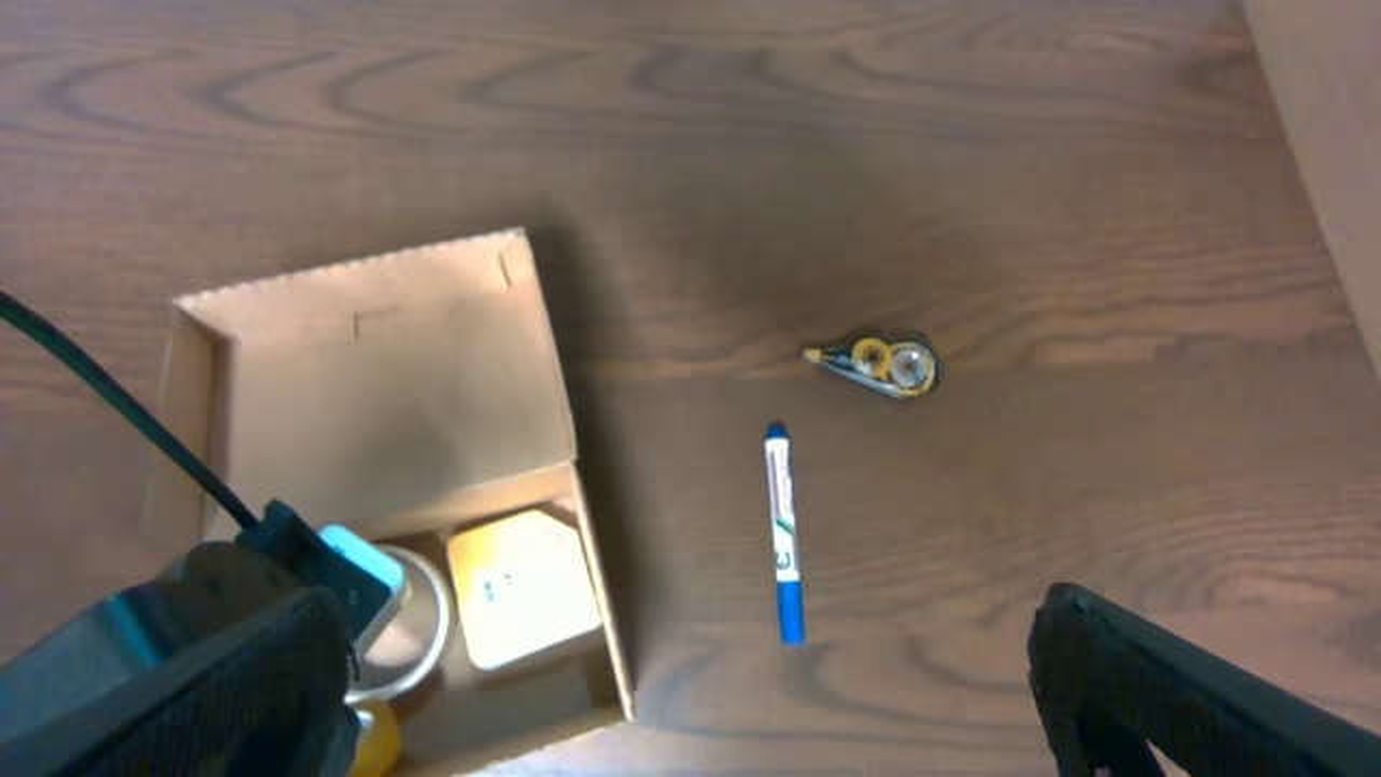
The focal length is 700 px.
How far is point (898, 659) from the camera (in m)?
0.451
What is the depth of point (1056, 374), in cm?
51.7
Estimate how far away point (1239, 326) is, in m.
0.540
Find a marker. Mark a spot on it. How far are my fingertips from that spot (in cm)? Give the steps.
Where the fingertips would meet: pixel (682, 642), depth ≈ 9.5 cm
Marker: pixel (780, 443), depth ≈ 47.6 cm
Forward = object depth - fingertip depth = 47.6 - 9.5 = 38.1 cm
Right of the fingertips ≈ 6.5 cm
Down from the fingertips ≈ 0.5 cm
Distance = sqrt(forward^2 + right^2 + down^2) = sqrt(38.1^2 + 6.5^2 + 0.5^2) = 38.7 cm
